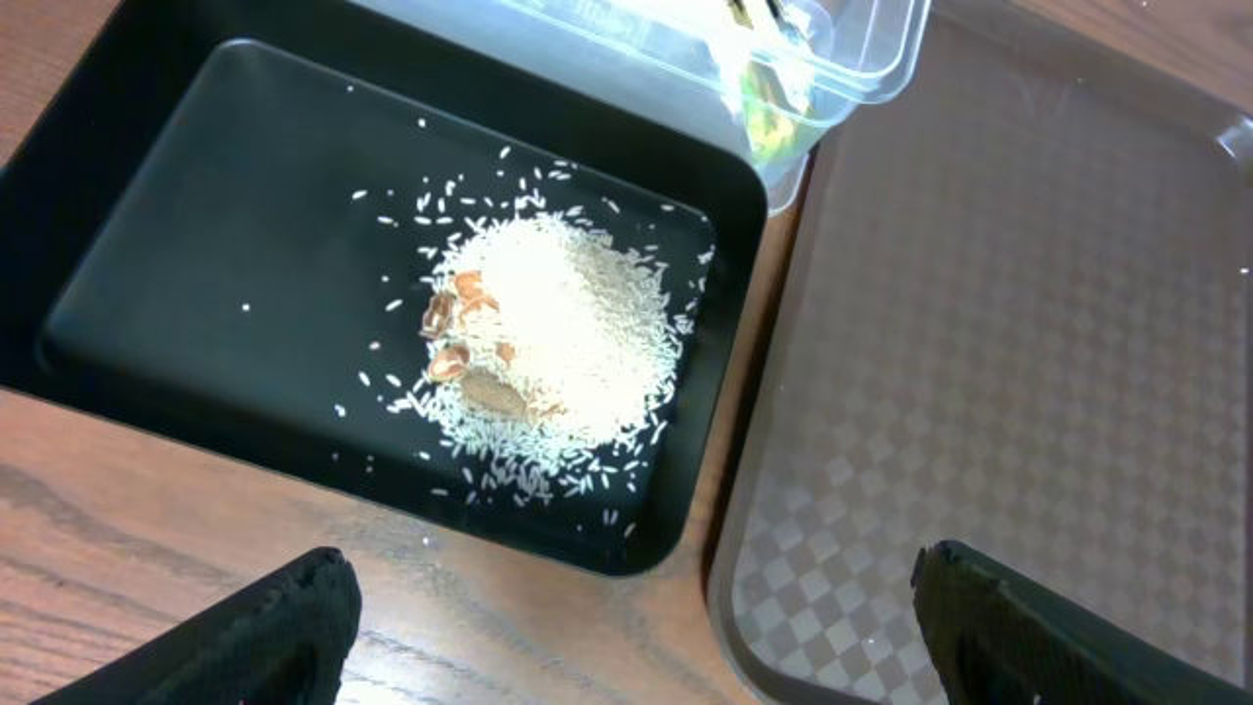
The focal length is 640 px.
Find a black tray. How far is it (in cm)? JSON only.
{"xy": [237, 110], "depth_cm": 28.2}
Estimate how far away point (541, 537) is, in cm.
26.2
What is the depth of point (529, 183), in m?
0.30
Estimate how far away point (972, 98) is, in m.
0.37
